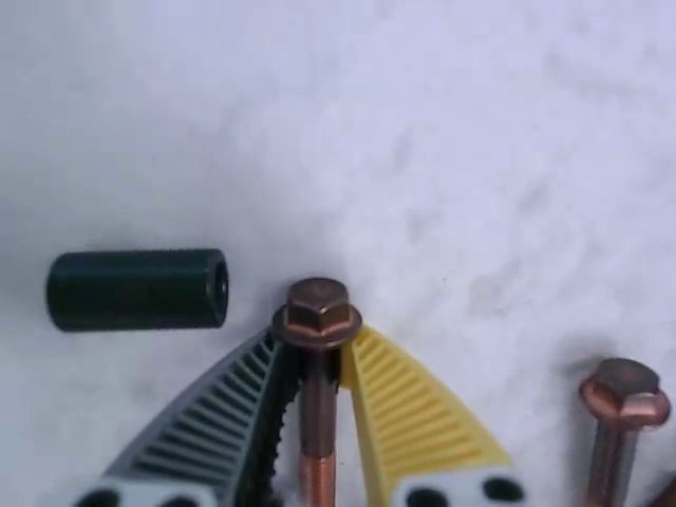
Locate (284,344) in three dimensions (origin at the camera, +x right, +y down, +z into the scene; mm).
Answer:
(-13, 20, 110)

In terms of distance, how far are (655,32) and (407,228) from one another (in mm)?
67

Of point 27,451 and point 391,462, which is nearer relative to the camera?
point 391,462

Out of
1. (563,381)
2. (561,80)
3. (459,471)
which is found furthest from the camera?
(563,381)

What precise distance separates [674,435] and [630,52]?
110 mm

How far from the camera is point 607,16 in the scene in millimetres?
100

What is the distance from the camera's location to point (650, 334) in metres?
0.129

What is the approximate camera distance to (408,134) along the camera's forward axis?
11.2 cm

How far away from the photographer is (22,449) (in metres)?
0.143

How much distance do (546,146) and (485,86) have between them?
20mm

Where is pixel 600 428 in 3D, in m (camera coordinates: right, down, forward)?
(0.072, 0.047, 0.132)

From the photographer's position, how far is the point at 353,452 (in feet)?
0.465

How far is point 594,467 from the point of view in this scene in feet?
0.455

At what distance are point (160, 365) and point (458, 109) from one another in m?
0.104

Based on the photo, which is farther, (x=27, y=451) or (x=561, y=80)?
(x=27, y=451)

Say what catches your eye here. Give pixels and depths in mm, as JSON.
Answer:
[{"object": "loose black sleeve", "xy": [137, 289], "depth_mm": 108}, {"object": "copper bolt", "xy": [316, 316], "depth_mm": 107}]

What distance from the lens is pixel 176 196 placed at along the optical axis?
11.8 cm

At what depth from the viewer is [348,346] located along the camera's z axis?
0.112 metres
